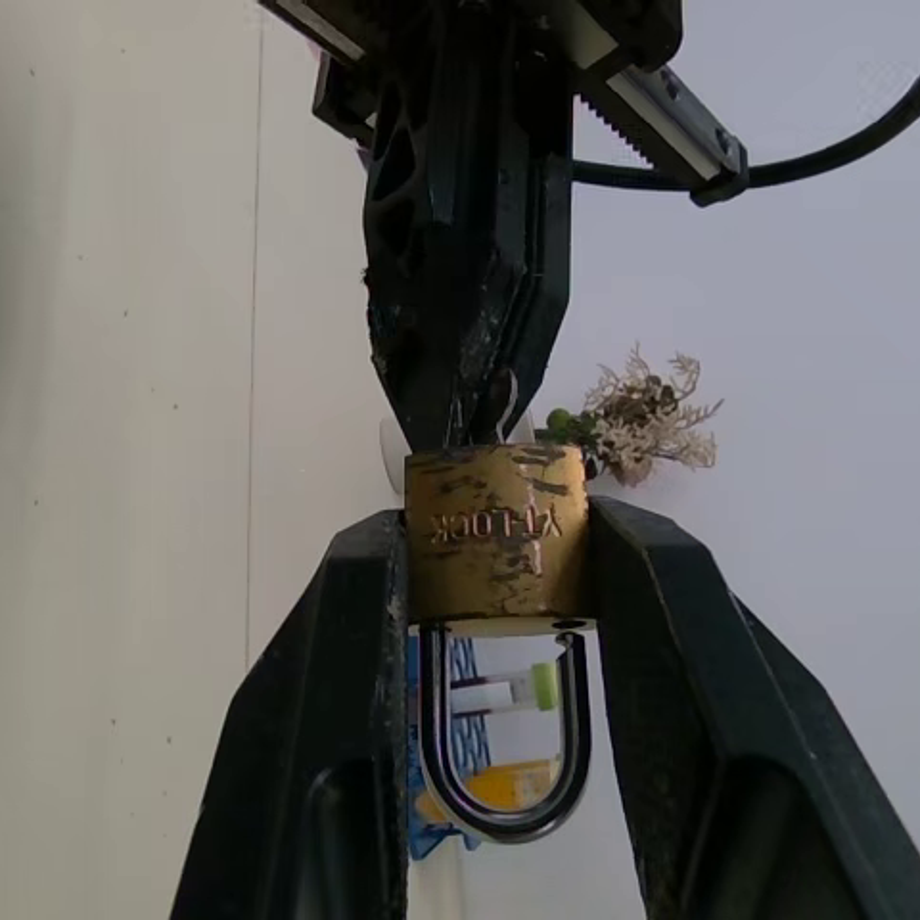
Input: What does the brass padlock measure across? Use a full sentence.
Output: A gripper closing on the brass padlock needs an opening of about 22 millimeters.
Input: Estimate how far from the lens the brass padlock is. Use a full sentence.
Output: From where the picture was taken, the brass padlock is about 93 millimeters away.
